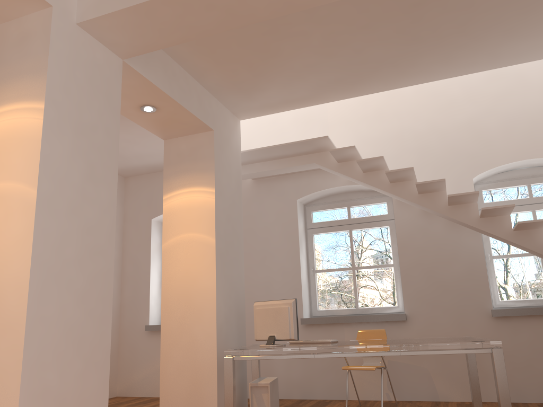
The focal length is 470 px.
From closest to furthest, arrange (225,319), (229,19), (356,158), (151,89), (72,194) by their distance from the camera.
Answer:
(72,194) < (229,19) < (151,89) < (225,319) < (356,158)

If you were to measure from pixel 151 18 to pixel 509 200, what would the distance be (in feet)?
15.9

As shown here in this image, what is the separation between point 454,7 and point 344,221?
3389 millimetres

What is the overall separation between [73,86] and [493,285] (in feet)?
17.0

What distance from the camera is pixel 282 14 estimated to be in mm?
3210

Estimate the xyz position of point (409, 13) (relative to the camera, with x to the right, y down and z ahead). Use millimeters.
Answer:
(1144, -1574, 3893)

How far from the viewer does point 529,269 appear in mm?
7254

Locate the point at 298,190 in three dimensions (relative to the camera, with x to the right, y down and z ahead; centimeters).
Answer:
(38, -18, 664)

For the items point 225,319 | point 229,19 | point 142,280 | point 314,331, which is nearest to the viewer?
point 229,19

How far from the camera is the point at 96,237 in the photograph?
314 centimetres

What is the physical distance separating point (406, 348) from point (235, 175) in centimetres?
269

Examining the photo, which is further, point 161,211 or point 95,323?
point 161,211

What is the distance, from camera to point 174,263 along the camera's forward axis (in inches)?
192

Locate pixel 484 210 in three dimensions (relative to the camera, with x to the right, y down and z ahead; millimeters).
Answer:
(2128, 66, 4700)

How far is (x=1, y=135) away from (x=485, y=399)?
539cm

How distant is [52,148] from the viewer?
9.44ft

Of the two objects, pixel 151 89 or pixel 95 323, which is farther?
pixel 151 89

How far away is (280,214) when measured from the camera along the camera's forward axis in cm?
665

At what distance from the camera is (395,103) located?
641 cm

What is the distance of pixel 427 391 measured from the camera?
18.0ft

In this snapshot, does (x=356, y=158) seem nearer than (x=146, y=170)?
Yes

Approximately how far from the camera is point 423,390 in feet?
18.1

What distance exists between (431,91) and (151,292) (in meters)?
4.96
